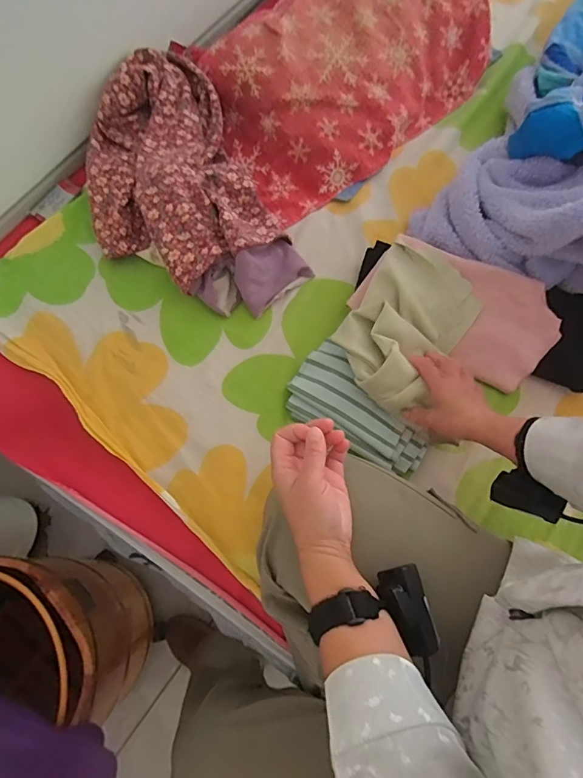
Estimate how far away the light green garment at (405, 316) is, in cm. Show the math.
Edges: (445, 258), (360, 387)
Physical size: about 21.0 cm
Size in the image = sqrt((445 - 360)^2 + (387 - 258)^2) = 154 px
Focal length: about 450 px
Distance from the camera = focal length * physical size / size in the image = 450 * 21.0 / 154 = 61.4 cm
